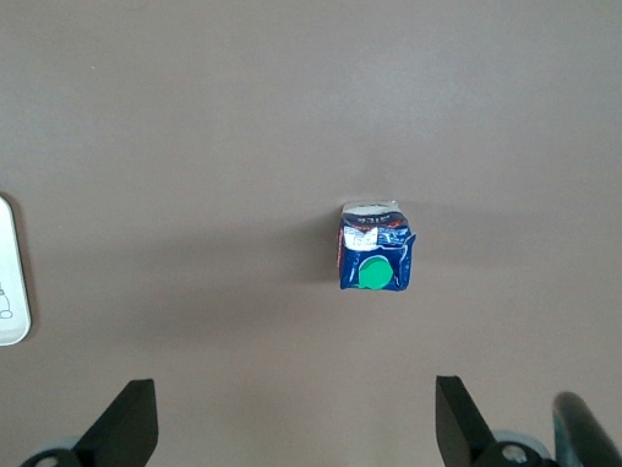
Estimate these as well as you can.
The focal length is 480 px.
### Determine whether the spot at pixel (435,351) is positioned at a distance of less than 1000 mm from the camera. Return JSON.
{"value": true}

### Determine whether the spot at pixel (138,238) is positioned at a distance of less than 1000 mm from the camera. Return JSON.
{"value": true}

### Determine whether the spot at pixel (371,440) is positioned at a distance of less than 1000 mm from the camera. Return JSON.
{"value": true}

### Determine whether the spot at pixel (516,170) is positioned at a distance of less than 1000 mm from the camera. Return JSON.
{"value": true}

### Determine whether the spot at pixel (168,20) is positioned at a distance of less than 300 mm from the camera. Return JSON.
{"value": false}

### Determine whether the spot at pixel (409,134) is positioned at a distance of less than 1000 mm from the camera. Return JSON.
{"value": true}

